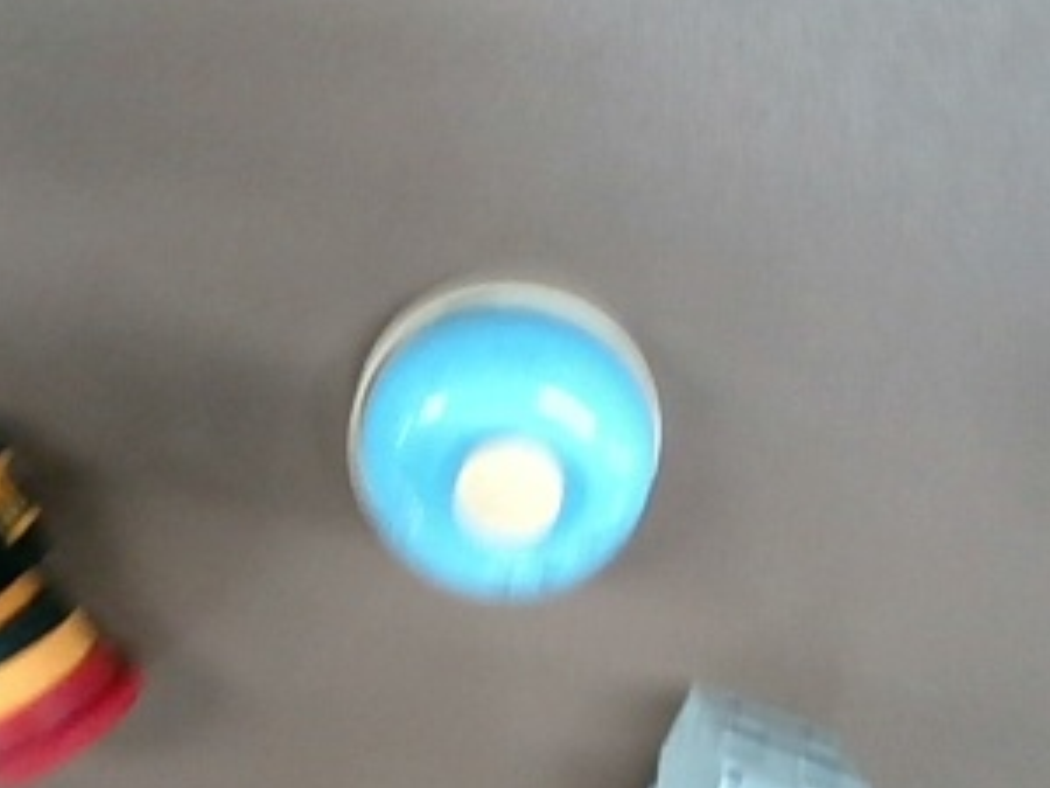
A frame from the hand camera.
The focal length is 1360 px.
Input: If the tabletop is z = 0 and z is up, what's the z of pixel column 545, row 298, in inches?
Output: 0.0
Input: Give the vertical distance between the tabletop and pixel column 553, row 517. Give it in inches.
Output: 1.6
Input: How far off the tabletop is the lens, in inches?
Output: 10.9
